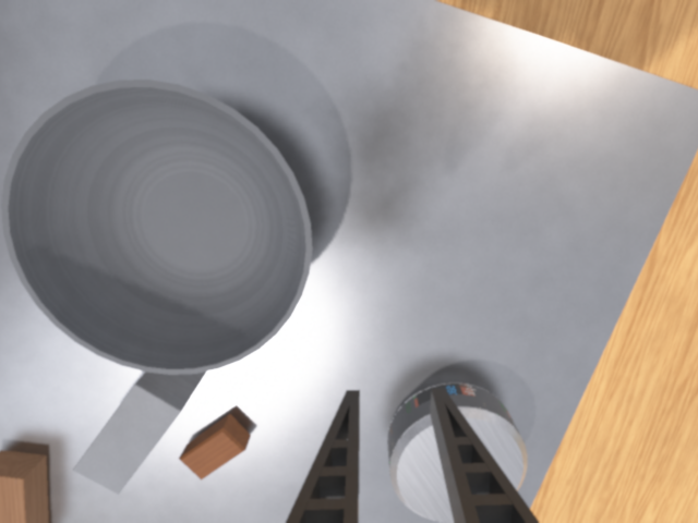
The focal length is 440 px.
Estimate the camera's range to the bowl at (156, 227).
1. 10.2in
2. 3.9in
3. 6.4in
1.
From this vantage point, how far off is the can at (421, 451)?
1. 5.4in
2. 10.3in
2.
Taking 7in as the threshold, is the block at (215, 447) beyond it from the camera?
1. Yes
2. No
1.
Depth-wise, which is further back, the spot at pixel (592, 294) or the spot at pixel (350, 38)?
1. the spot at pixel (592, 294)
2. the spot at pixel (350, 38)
1.
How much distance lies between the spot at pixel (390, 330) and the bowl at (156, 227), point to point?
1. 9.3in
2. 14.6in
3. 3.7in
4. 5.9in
4.
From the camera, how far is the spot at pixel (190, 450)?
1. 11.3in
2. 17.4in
1.
